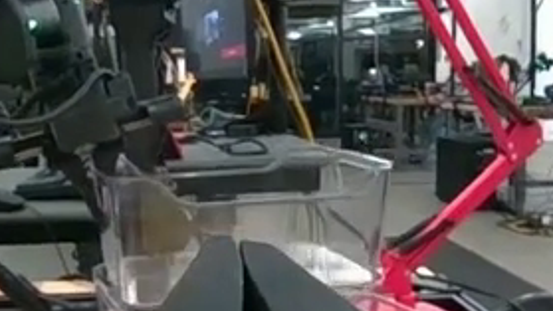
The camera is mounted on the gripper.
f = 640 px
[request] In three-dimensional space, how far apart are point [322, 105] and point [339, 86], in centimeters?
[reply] Estimated: 23.3cm.
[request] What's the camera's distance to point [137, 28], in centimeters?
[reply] Estimated at 74.6cm.
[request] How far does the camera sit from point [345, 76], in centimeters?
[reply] Somewhere near 573.6cm.
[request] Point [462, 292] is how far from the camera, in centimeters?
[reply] About 80.7cm.
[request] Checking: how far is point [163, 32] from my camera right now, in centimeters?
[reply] 76.1cm or so.
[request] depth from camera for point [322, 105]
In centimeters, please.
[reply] Somewhere near 577.4cm.
